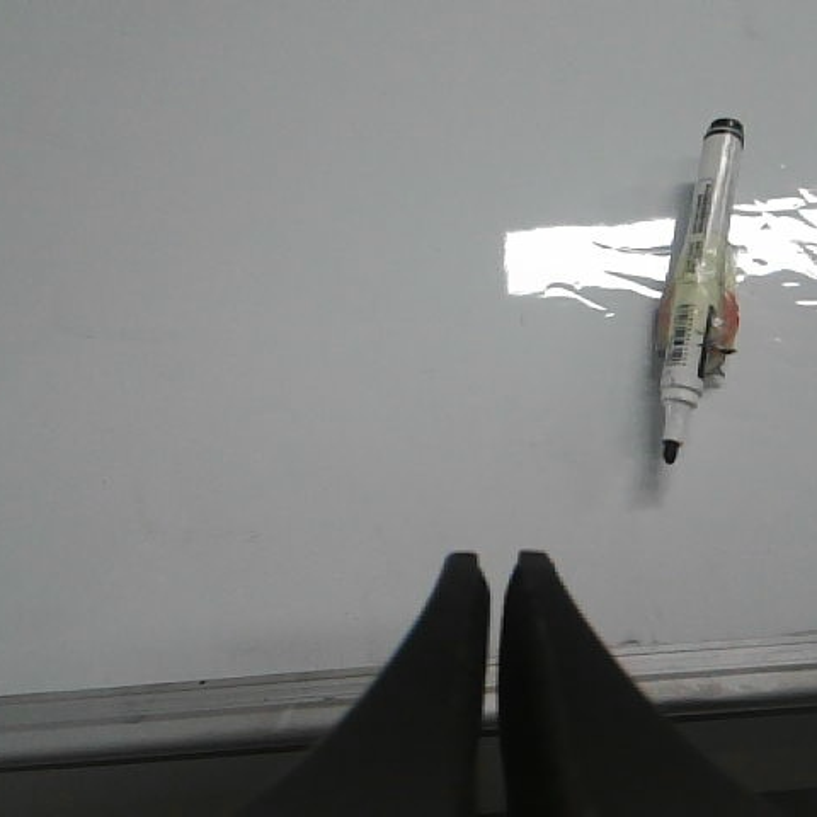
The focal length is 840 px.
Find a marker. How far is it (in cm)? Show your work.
Position in the image: (697, 310)
Edges: (689, 424), (714, 122)
Span in pixels = sqrt((714 - 689)^2 + (424 - 122)^2) = 303 px
Physical span: about 11.7 cm
Depth = focal length * physical span / span in pixels = 840 * 11.7 / 303 = 32.4 cm
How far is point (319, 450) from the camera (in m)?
0.304
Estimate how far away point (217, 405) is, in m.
0.310
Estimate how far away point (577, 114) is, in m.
0.356
